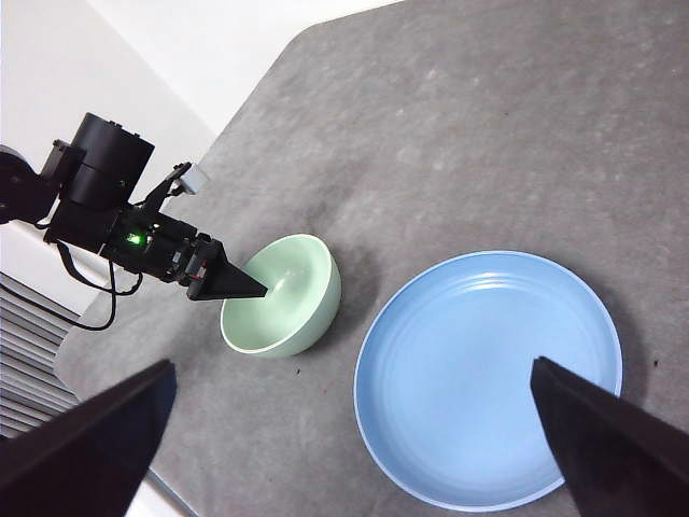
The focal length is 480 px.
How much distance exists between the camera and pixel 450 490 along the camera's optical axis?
0.330 metres

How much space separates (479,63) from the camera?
1.991 ft

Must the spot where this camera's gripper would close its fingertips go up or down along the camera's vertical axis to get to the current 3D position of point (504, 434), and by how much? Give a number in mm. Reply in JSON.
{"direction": "down", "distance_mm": 94}

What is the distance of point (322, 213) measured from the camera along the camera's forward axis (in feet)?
1.976

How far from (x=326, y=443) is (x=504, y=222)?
252 millimetres

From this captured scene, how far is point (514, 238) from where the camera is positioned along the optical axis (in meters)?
0.432

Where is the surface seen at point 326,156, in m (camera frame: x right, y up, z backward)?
(-0.037, 0.140, -0.674)

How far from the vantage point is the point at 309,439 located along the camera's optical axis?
1.386 feet

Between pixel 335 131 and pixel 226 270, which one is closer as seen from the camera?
pixel 226 270

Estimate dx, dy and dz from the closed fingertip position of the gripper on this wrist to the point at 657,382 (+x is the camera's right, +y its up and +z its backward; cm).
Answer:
(19.4, -5.1, -18.9)

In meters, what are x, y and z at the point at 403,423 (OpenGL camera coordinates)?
(0.039, -0.129, -0.376)

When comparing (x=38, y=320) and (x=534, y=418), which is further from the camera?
(x=38, y=320)

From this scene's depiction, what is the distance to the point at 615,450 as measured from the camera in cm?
8.8

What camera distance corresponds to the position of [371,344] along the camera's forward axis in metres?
0.414

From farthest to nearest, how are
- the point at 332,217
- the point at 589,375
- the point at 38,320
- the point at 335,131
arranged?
the point at 38,320 > the point at 335,131 > the point at 332,217 > the point at 589,375

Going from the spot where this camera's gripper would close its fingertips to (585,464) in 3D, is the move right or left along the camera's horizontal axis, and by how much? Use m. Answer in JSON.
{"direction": "right", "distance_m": 0.046}

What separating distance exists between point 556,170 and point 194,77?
1038mm

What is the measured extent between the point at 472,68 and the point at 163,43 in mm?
859

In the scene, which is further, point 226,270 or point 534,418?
point 226,270

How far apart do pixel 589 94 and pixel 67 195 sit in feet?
1.609

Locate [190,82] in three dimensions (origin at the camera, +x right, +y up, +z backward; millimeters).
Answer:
(-416, 446, -1244)

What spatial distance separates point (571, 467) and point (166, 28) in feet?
4.126

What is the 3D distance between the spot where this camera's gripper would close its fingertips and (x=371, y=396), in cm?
28.8

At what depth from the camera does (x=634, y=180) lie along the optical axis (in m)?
0.402

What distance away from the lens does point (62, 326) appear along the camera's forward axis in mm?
1370

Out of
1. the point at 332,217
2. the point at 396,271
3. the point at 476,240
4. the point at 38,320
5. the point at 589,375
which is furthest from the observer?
the point at 38,320

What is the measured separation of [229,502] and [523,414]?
0.873 feet
